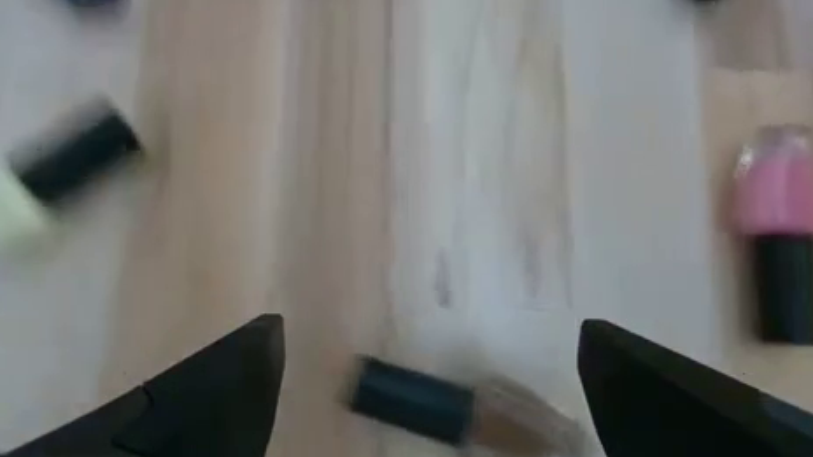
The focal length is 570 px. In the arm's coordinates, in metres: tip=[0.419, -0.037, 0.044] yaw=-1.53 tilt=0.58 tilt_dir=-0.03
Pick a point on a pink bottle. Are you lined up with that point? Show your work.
Pink bottle: at (780, 224)
Going straight down, the gripper lands at: (408, 352)
Error right in the image ≈ 0.104 m
Error up in the image ≈ 0.035 m
Image right, in the arm's axes = (cos(yaw), sin(yaw)) = (cos(-1.53), sin(-1.53)) = (0.041, -0.999)
Image up, in the arm's axes = (-sin(yaw), cos(yaw)) = (0.999, 0.041)
Move = error right × image right + error up × image up = 0.104 × (0.041, -0.999) + 0.035 × (0.999, 0.041) = (0.039, -0.102) m
New position = tip + move = (0.419, -0.037) + (0.039, -0.102) = (0.458, -0.139) m
Length of the move = √(0.039² + (-0.102)²) = 0.109 m
Lined up (within 0.02 m)? 0.109 ≥ 0.02, so no
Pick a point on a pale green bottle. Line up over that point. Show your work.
Pale green bottle: at (20, 189)
Going straight down, the gripper lands at: (408, 352)
Error right in the image ≈ -0.105 m
Error up in the image ≈ 0.041 m
Image right, in the arm's axes = (cos(yaw), sin(yaw)) = (cos(-1.53), sin(-1.53)) = (0.041, -0.999)
Image up, in the arm's axes = (-sin(yaw), cos(yaw)) = (0.999, 0.041)
Move = error right × image right + error up × image up = -0.105 × (0.041, -0.999) + 0.041 × (0.999, 0.041) = (0.037, 0.107) m
New position = tip + move = (0.419, -0.037) + (0.037, 0.107) = (0.456, 0.070) m
Length of the move = √(0.037² + 0.107²) = 0.113 m
Lined up already (within 0.02 m)? 0.113 ≥ 0.02, so no
